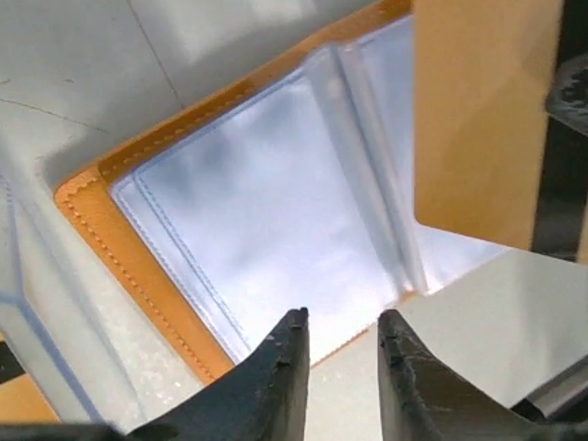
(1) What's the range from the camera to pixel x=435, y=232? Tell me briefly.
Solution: About 20.4 cm from the camera.
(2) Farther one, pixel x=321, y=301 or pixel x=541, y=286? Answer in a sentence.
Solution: Pixel x=541, y=286, it's more distant.
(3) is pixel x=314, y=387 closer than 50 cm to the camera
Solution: Yes
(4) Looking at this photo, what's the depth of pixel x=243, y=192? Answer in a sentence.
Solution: Pixel x=243, y=192 sits about 17.0 cm away.
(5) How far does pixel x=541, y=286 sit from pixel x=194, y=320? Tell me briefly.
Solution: Around 15.9 cm, point to point.
